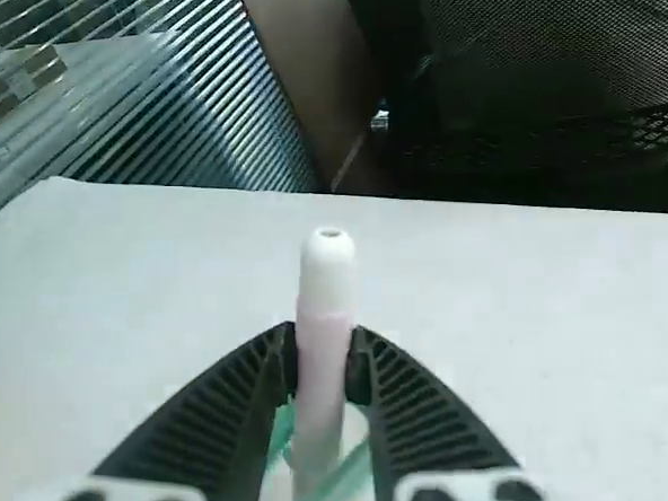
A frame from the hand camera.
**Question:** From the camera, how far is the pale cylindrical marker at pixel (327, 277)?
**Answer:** Around 12.7 centimeters.

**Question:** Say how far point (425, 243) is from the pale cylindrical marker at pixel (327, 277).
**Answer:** Around 30.7 centimeters.

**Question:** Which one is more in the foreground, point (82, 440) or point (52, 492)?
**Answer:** Point (52, 492).

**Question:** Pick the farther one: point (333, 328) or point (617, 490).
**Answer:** Point (617, 490).

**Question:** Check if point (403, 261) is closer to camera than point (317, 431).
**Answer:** Nope.

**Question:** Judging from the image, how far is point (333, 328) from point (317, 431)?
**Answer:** Around 3.2 centimeters.

